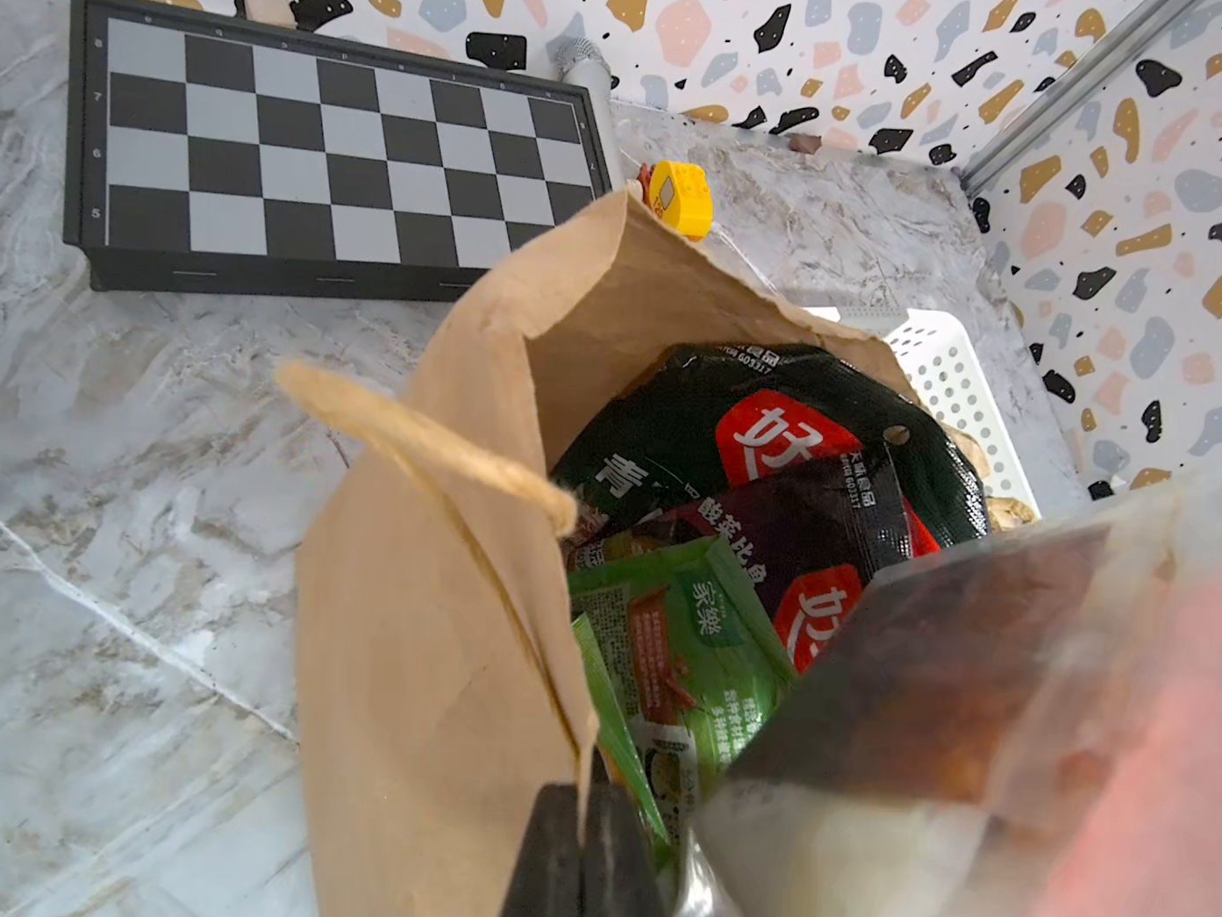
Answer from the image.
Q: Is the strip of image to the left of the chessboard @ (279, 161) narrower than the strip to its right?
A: yes
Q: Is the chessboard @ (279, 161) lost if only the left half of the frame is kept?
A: no
